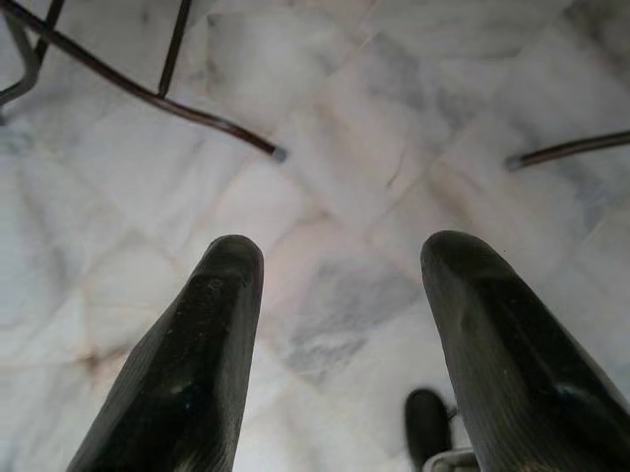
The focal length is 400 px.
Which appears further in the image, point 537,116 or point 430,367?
point 537,116

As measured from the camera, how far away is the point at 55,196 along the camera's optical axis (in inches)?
32.23

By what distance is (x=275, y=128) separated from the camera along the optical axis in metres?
0.799

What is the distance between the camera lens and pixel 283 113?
80.8 centimetres

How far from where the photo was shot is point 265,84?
0.831 meters

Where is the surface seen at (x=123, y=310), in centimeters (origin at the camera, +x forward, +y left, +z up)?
(72.1, 35.3, -12.7)

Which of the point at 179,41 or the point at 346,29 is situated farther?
the point at 346,29

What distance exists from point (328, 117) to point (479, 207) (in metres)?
0.336

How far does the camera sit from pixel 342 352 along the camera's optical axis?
0.665 metres

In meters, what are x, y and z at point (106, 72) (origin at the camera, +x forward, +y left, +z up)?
(0.617, 0.330, 0.260)

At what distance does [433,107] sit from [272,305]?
1.636 ft

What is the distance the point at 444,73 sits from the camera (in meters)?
0.823

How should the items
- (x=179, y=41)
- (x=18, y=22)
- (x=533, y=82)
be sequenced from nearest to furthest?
(x=18, y=22), (x=179, y=41), (x=533, y=82)

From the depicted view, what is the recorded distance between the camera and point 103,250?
0.769m

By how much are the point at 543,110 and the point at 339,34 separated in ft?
1.472

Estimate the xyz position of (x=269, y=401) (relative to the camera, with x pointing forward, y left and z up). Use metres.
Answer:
(0.656, 0.083, -0.265)

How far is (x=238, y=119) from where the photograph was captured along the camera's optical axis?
81.3 cm

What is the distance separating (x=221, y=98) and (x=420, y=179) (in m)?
0.439

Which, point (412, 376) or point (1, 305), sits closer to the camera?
point (412, 376)

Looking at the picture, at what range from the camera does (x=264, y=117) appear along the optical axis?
80.8 cm

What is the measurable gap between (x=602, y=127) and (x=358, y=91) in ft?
1.614

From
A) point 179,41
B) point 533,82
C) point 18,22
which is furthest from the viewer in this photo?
point 533,82

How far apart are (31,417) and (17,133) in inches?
23.08
